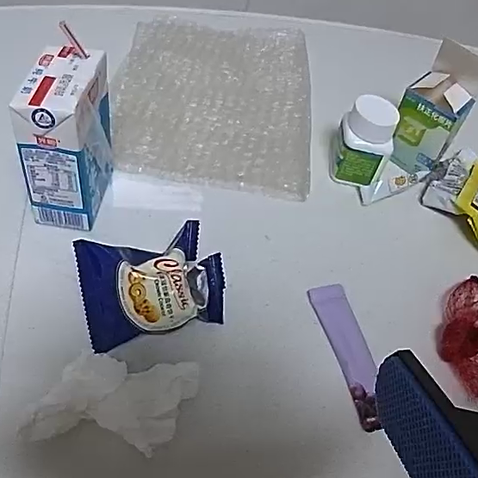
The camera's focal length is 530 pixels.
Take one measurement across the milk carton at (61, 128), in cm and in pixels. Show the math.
Physical size ≈ 12.3 cm
Edge pixels: (56, 45), (68, 226)
Apparent size = √((68 - 56)² + (226 - 45)²) = 181 px
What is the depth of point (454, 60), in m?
0.37
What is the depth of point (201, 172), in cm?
40.6
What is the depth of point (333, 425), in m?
0.29
